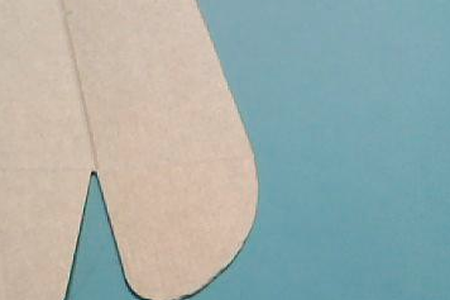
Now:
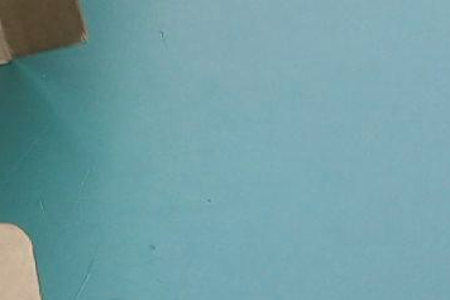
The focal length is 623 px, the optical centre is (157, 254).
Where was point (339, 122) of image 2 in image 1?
[270, 62]
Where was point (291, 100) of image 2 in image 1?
[227, 42]
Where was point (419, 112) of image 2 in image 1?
[339, 60]
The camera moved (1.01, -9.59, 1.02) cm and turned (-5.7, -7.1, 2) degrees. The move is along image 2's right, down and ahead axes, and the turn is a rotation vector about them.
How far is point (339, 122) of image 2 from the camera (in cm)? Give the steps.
In image 1: (270, 62)
Lens distortion: small
With the camera's turn undone = (270, 62) rotated by (5.7, 7.1, -2) degrees = (350, -21)
Parallax in y = -21 - 122 = -143 px
Pixels from centre = -21 - 254 = -275 px
Depth = (focal length × move down - pixels from centre × move ahead) / parallax = (623 × (-9.59) - (-275) × 1.02) / (-143) = (-5974.57 - (-280.5)) / (-143) = -5694.07 / (-143) = 39.8 cm
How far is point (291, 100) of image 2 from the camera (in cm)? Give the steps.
In image 1: (227, 42)
Lens distortion: small
With the camera's turn undone = (227, 42) rotated by (5.7, 7.1, -2) degrees = (302, -39)
Parallax in y = -39 - 100 = -139 px
Pixels from centre = -39 - 254 = -293 px
Depth = (focal length × move down - pixels from centre × move ahead) / parallax = (623 × (-9.59) - (-293) × 1.02) / (-139) = (-5974.57 - (-298.86)) / (-139) = -5675.71 / (-139) = 40.8 cm
